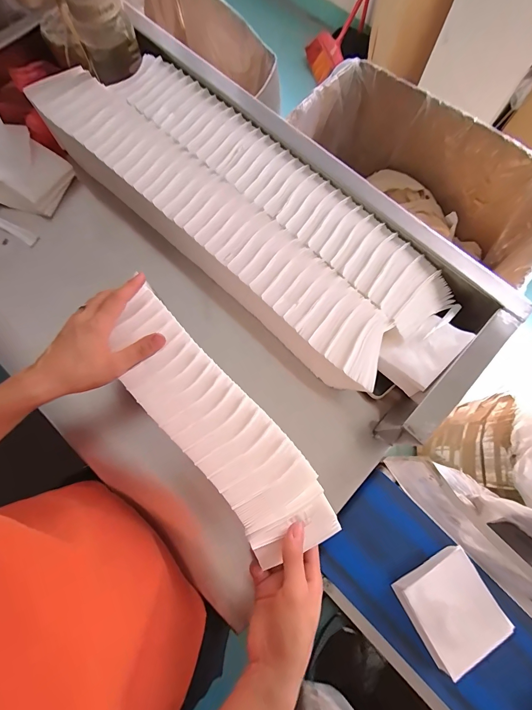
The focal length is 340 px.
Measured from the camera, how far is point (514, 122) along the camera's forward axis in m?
1.274

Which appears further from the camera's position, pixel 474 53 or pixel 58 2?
pixel 474 53

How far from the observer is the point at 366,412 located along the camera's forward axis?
47.9cm

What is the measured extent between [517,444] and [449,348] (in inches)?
16.16

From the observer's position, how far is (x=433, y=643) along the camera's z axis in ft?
1.208

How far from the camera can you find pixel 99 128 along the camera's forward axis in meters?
0.483

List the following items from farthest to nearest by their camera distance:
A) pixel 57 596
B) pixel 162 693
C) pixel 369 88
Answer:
pixel 369 88 → pixel 162 693 → pixel 57 596

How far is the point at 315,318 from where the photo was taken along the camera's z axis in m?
0.413

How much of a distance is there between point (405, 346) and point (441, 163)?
646mm

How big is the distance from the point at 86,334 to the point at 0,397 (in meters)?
0.098

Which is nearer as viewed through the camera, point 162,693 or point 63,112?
point 162,693

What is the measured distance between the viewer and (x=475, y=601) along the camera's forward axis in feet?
1.279

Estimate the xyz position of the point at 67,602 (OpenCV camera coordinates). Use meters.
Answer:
(-0.134, 0.167, 0.227)

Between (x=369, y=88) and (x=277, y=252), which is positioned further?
(x=369, y=88)

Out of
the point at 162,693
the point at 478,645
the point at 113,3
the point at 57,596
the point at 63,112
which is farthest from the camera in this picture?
the point at 63,112

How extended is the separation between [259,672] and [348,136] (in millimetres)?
1047

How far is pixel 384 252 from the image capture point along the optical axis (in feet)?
1.437

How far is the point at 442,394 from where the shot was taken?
1.256 feet

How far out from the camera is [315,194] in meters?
0.461

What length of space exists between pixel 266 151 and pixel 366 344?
12.16 inches

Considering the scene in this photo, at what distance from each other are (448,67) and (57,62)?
1424 millimetres

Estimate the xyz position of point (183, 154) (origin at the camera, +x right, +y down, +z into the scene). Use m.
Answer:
(-0.118, -0.286, 0.478)

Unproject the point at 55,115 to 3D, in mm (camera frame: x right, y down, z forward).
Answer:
(-305, -347, 485)
